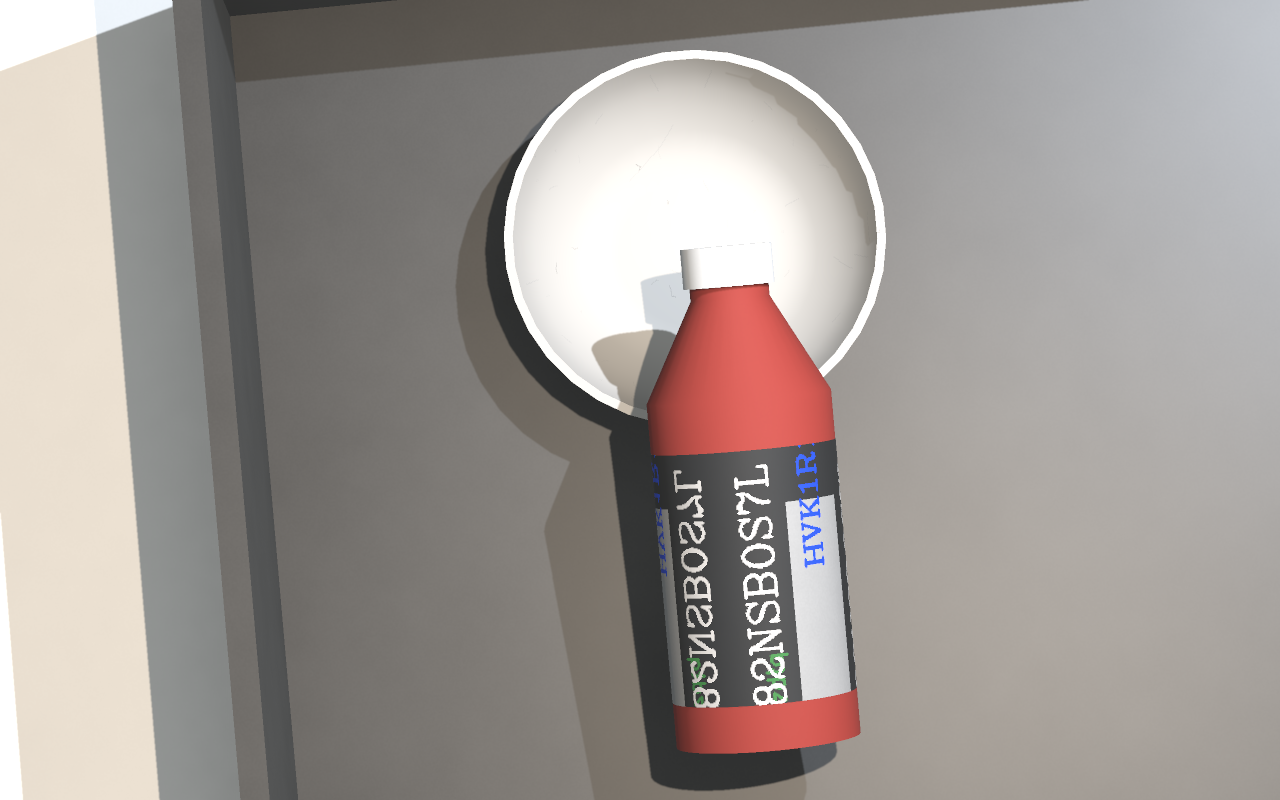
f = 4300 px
depth from camera for the bottle near (749,521)
[feet] No need to be exact.
5 ft from the camera.

depth from camera for the bowl near (685,187)
[feet] No need to be exact.
5 ft from the camera.

depth from camera for the point at (177,760)
[feet] No need to be exact.
5 ft from the camera.

depth from camera for the point at (1133,771)
[feet] No need to be exact.
5 ft from the camera.

